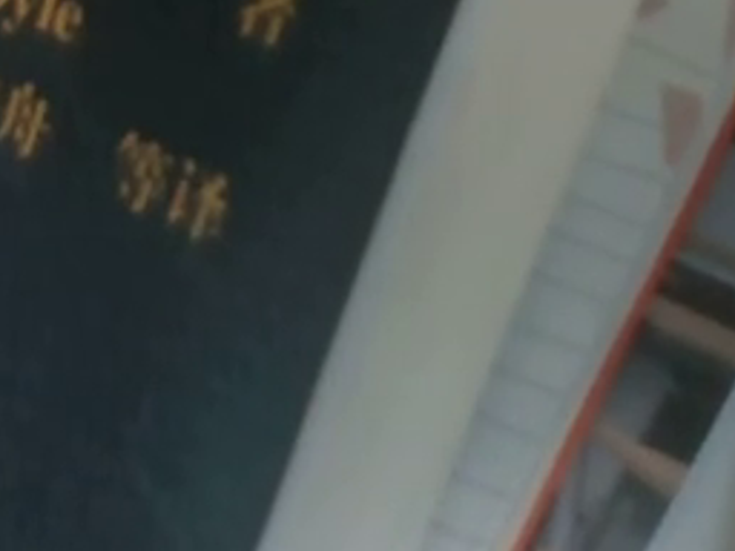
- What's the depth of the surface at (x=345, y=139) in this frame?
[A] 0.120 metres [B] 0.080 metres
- [A]
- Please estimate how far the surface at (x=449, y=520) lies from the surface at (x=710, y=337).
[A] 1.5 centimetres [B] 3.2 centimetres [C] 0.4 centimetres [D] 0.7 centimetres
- [B]
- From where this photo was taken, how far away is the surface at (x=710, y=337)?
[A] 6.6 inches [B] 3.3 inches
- [A]
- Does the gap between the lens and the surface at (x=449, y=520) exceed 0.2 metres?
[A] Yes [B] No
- [B]
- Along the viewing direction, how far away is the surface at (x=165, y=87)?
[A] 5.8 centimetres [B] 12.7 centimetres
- [B]
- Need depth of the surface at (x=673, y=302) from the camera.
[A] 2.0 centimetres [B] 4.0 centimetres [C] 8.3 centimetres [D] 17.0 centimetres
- [D]
